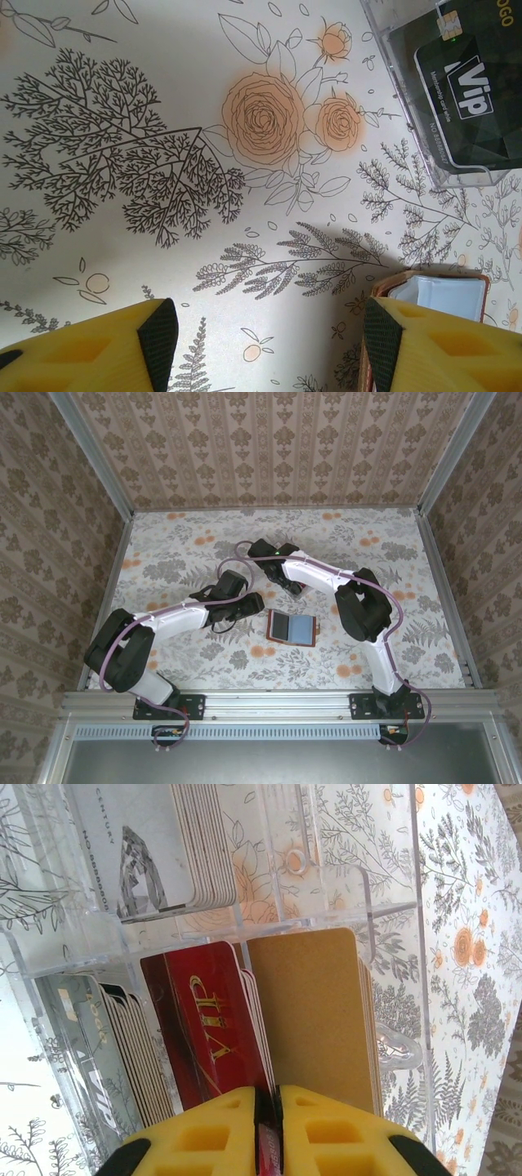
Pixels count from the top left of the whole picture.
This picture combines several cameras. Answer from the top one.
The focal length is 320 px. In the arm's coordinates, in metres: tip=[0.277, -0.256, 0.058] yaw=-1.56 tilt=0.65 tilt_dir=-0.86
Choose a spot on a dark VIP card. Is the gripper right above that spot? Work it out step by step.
Dark VIP card: at (468, 90)
Going straight down, the gripper lands at: (216, 275)
Offset right in the image: about 0.120 m
Offset up in the image: about 0.082 m
Image right, in the arm's axes = (cos(yaw), sin(yaw)) = (cos(-1.56), sin(-1.56)) = (0.011, -1.000)
Image up, in the arm's axes = (-sin(yaw), cos(yaw)) = (1.000, 0.011)
Move = offset right * image right + offset up * image up = 0.120 * (0.011, -1.000) + 0.082 * (1.000, 0.011) = (0.083, -0.119) m
Target = tip + move = (0.277, -0.256) + (0.083, -0.119) = (0.360, -0.375) m
Length of the move = sqrt(0.083^2 + (-0.119)^2) = 0.145 m
Lined up (within 0.02 m)? 0.145 >= 0.02, so no
